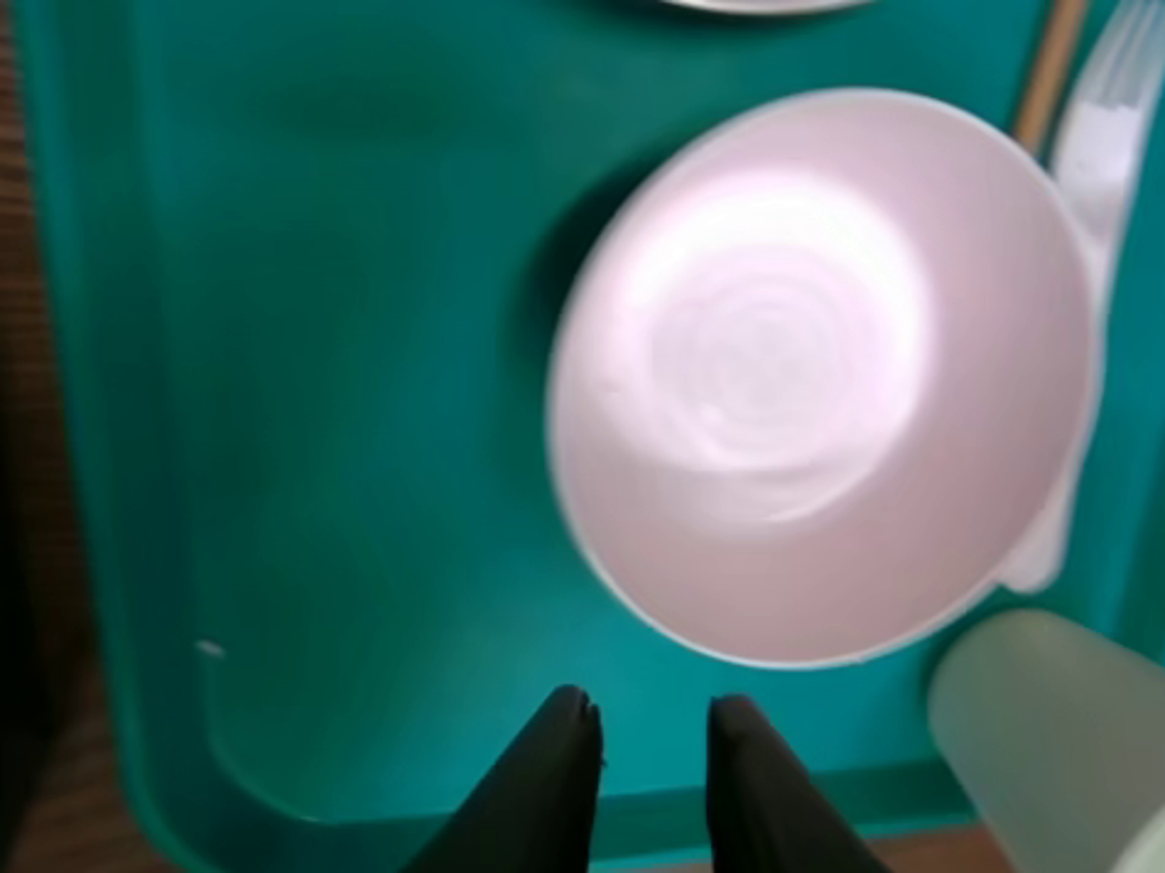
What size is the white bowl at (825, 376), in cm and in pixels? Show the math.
Physical size ≈ 11.7 cm
Opposite edges: (655, 626), (984, 124)
Apparent size = sqrt((984 - 655)^2 + (626 - 124)^2) = 600 px
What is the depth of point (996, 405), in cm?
19.1
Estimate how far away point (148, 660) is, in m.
0.18
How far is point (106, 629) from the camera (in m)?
0.17
